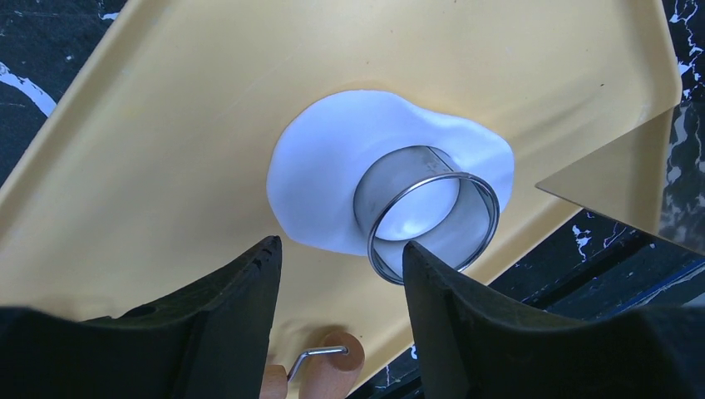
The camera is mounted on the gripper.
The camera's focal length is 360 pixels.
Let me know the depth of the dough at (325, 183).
roughly 164 mm
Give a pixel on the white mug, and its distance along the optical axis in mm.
I can't spot any white mug.
